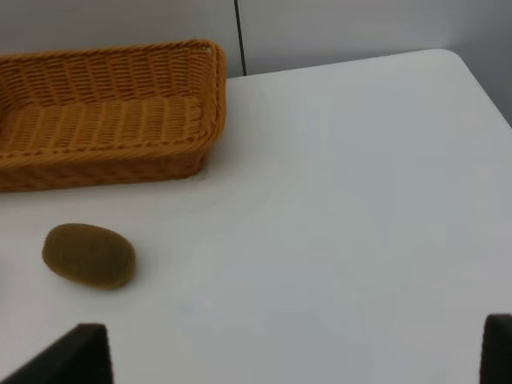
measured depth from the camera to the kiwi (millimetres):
430
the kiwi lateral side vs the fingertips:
left
